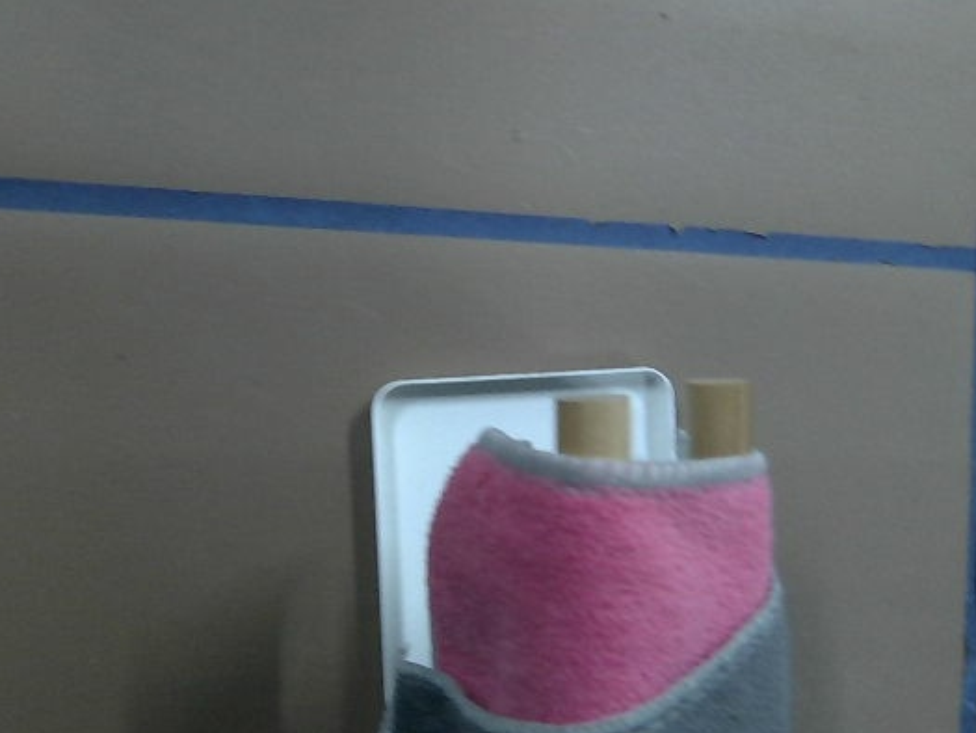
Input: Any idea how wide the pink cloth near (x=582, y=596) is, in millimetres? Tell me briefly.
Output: Around 47 mm, I'd say.
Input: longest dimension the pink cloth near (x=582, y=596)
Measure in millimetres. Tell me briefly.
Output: Best guess, 76 mm.
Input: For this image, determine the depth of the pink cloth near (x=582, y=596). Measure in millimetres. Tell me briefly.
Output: The camera is 176 mm from the pink cloth near (x=582, y=596).
